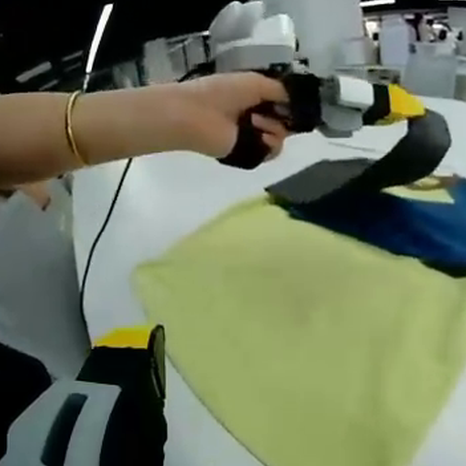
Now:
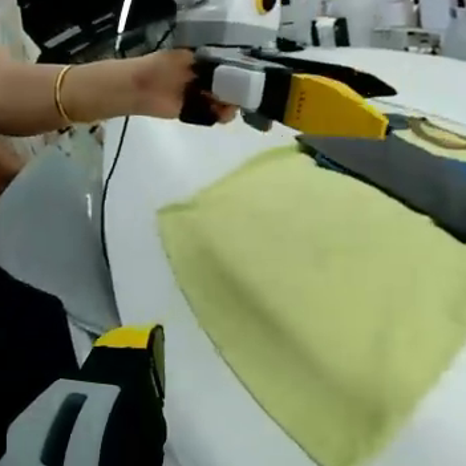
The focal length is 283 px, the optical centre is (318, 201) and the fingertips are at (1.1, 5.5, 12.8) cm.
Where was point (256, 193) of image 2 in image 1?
[231, 246]
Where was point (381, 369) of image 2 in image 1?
[376, 416]
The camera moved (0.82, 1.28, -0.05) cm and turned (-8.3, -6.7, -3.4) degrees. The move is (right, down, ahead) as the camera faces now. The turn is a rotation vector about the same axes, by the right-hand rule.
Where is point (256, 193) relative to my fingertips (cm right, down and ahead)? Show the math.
Match in image 1: (231, 246)
Lens distortion: too large to triangulate
Depth ≈ 35.6 cm
Right of the camera = (x - centre x) · depth / focal length = (256 - 318) · 35.6 / 283 = -7.8 cm
Down from the camera = (y - centre y) · depth / focal length = (193 - 201) · 35.6 / 283 = -1.0 cm
Offset = (right, down, depth) - fingertips = (-7.8, -1.0, 35.6) - (1.1, 5.5, 12.8) = (-8.9, -6.5, 22.8) cm
If I closed now, would that point be between the fingertips? no
